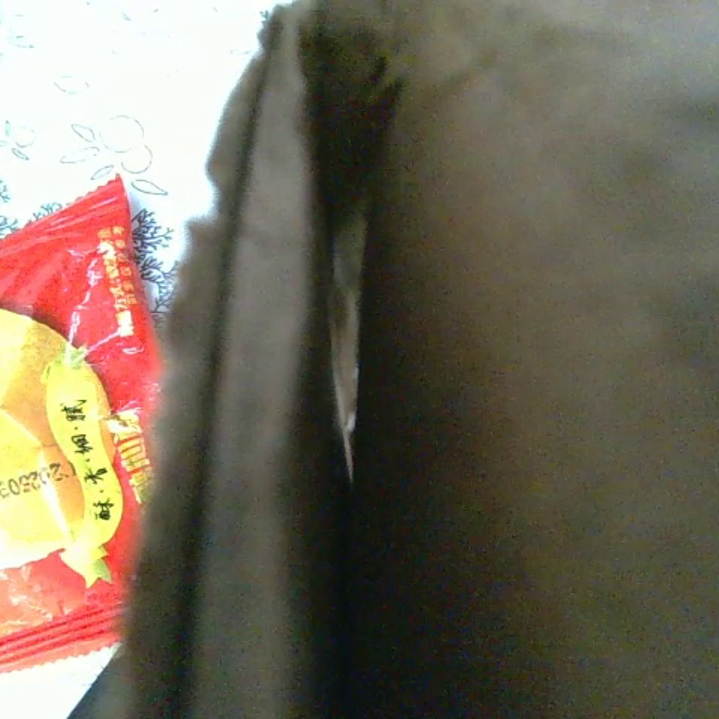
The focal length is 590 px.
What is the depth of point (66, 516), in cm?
13.5
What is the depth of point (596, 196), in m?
0.16
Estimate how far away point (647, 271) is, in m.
0.17
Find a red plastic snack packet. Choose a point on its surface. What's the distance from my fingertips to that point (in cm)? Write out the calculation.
Where the fingertips would meet: pixel (365, 573), depth ≈ 9.4 cm
Red plastic snack packet: pixel (14, 355), depth ≈ 13.3 cm
Ahead = object depth - fingertip depth = 13.3 - 9.4 = 3.9 cm
Right of the fingertips ≈ -8.0 cm
Down from the fingertips ≈ -3.5 cm
Straight-line distance = sqrt(ahead^2 + right^2 + down^2) = sqrt(3.9^2 + (-8.0)^2 + (-3.5)^2) = 9.6 cm
